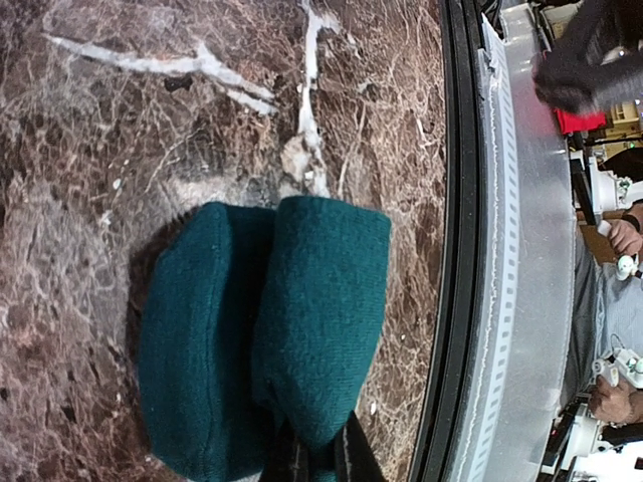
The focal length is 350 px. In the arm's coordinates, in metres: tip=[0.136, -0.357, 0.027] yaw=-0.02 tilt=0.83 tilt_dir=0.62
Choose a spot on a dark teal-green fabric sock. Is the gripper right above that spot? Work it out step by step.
Dark teal-green fabric sock: at (208, 431)
Going straight down, the gripper lands at: (285, 404)
Offset right in the image ≈ -0.033 m
Offset up in the image ≈ 0.007 m, ignoring height (the point only appears below the landing spot because of the viewpoint)
Image right, in the arm's axes = (cos(yaw), sin(yaw)) = (cos(-0.02), sin(-0.02)) = (1.000, -0.020)
Image up, in the arm's axes = (-sin(yaw), cos(yaw)) = (0.020, 1.000)
Move = offset right × image right + offset up × image up = -0.033 × (1.000, -0.020) + 0.007 × (0.020, 1.000) = (-0.033, 0.008) m
Goal = tip + move = (0.136, -0.357) + (-0.033, 0.008) = (0.103, -0.349) m
Length of the move = √((-0.033)² + 0.008²) = 0.034 m
Lined up (within 0.02 m)? 0.034 ≥ 0.02, so no
